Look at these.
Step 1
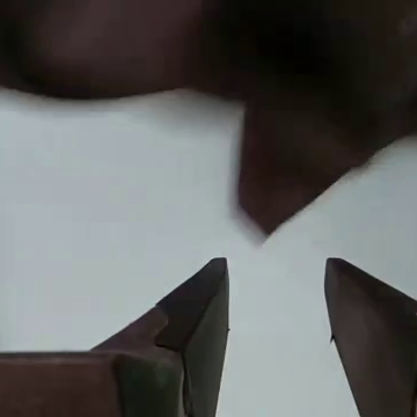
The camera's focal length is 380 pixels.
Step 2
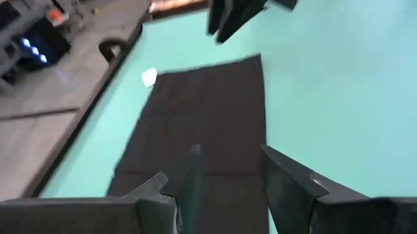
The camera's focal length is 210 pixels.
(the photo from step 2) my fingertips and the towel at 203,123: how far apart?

22.9 cm

